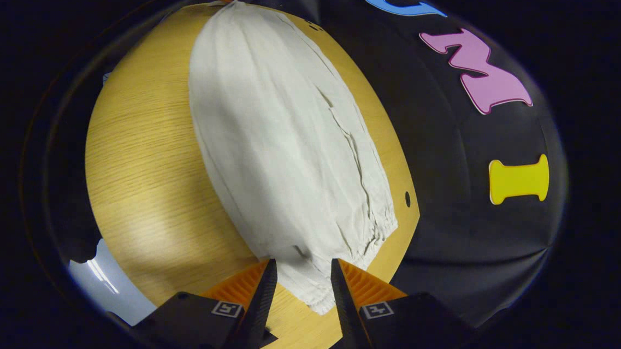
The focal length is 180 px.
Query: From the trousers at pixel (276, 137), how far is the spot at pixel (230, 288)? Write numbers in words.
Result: Sixteen centimetres.
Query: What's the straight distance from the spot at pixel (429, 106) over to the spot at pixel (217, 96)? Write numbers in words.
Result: Seventy centimetres.
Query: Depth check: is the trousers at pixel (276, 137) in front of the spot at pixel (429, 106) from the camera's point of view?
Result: Yes.
